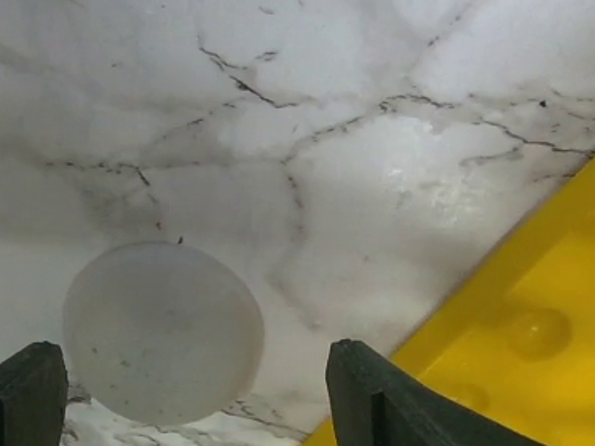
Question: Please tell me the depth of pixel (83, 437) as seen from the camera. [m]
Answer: 0.215

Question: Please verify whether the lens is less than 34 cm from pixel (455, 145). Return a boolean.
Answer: true

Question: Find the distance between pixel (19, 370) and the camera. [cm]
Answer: 11.3

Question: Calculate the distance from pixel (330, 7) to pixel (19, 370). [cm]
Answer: 11.1

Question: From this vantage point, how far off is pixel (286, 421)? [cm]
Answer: 21.2

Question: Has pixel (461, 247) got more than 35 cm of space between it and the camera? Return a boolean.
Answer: false

